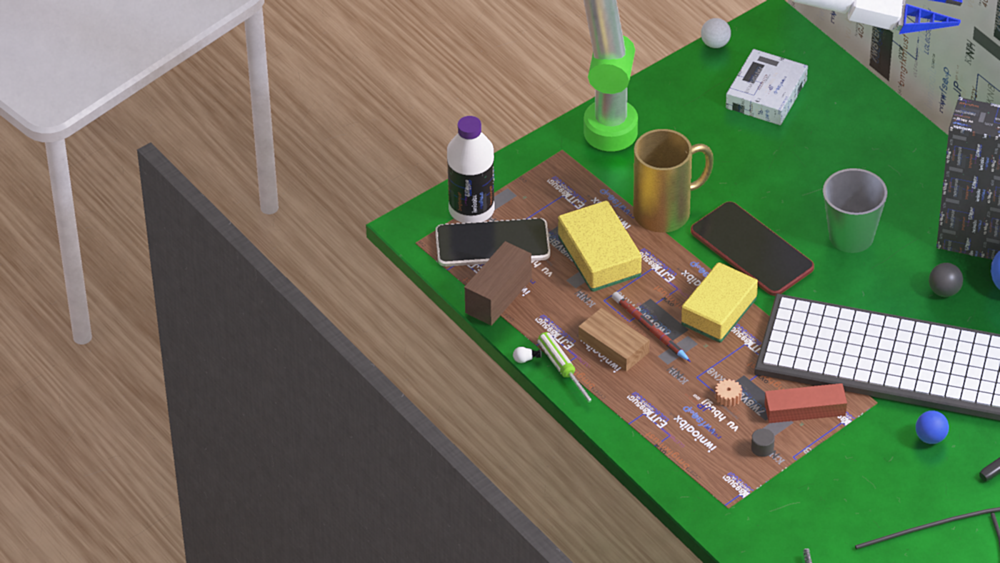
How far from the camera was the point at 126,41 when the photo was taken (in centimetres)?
544.1

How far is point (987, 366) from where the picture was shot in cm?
464.1

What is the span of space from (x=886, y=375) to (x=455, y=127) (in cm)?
147.7

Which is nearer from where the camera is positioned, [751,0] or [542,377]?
[542,377]

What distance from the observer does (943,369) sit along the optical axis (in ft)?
15.218

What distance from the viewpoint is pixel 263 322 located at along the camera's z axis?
173.54 inches

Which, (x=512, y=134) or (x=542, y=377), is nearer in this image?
(x=542, y=377)

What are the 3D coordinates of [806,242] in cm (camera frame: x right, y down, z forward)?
(39.1, -5.0, 481.1)

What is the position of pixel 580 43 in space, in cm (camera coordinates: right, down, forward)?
(13.0, -38.4, 608.7)

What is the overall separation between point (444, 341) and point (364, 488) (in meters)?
1.272

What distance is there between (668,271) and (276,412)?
57.5 centimetres

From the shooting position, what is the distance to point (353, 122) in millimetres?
5972

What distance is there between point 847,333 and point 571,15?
1567 mm

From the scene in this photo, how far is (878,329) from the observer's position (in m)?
4.684

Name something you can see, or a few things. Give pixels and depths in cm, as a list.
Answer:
- ball [931,427]: 455.4 cm
- sponge [599,246]: 475.6 cm

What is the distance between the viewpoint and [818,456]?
457.1 cm

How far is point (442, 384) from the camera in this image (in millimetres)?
5598
